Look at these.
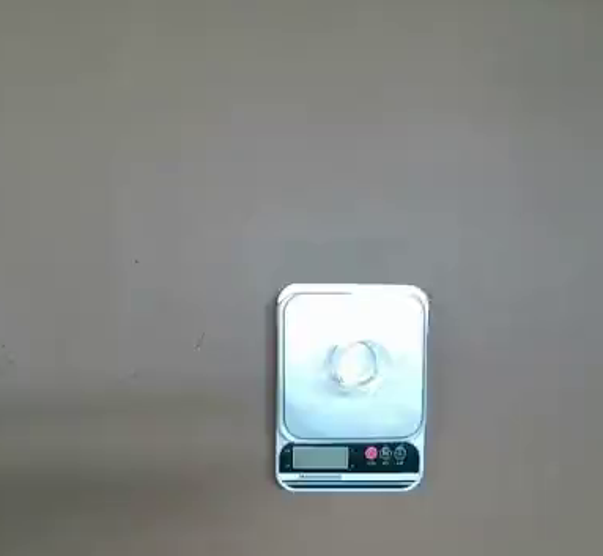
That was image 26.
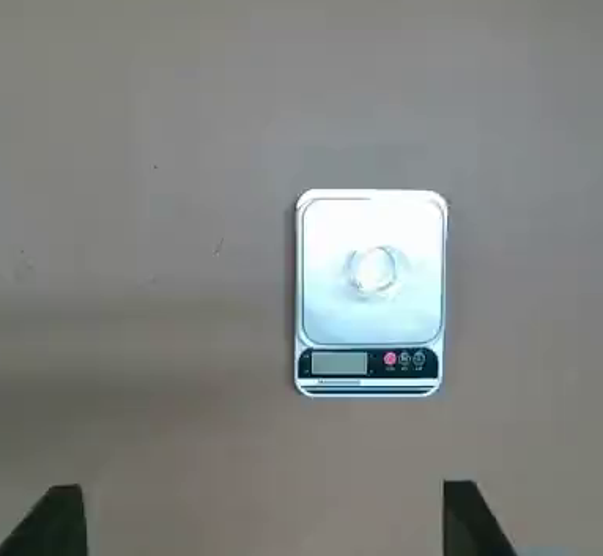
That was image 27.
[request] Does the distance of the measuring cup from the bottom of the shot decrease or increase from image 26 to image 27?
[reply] increase
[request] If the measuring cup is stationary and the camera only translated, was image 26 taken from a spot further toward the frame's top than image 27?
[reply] yes
